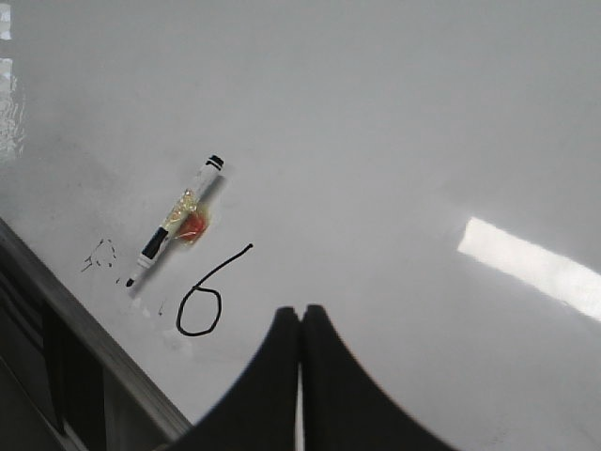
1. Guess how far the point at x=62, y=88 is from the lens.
580 millimetres or so.
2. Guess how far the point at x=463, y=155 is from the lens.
389 millimetres or so.
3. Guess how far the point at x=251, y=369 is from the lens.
84 millimetres or so.
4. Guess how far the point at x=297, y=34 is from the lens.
497 millimetres or so.
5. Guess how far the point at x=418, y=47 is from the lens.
447 millimetres or so.
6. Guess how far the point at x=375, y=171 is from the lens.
405 millimetres or so.
